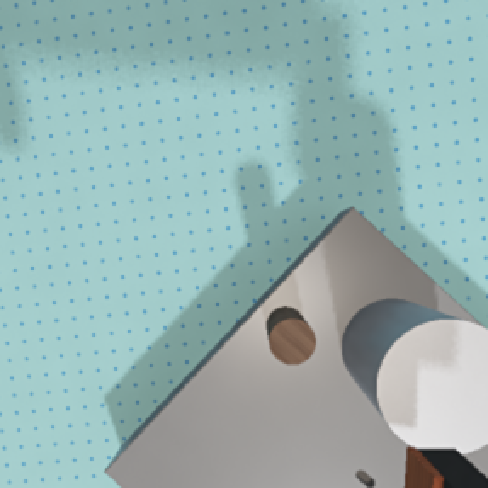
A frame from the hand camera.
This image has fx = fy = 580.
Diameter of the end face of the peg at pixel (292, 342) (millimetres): 15
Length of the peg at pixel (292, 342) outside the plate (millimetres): 40
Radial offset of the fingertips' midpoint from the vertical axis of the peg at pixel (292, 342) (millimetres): 39
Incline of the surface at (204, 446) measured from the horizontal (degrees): 0
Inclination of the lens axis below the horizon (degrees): 89
